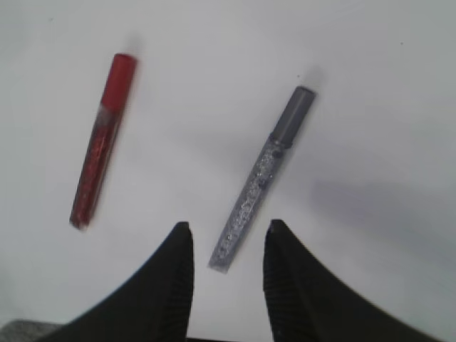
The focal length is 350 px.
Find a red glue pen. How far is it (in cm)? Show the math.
Location: (103, 140)
Edges: (91, 138), (114, 144)
Size in pixels = √((114 - 91)² + (144 - 138)²) = 24 px
Physical size ≈ 1.5 cm
Distance from the camera = focal length × physical size / size in pixels = 350 × 1.5 / 24 = 21.9 cm
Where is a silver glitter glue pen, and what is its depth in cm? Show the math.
Location: (263, 174)
Edges: (250, 172), (271, 184)
Size in pixels = √((271 - 250)² + (184 - 172)²) = 24 px
Physical size ≈ 1.4 cm
Distance from the camera = focal length × physical size / size in pixels = 350 × 1.4 / 24 = 20.4 cm
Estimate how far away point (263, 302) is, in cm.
23.9
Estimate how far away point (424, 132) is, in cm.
18.0
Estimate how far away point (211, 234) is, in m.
0.236
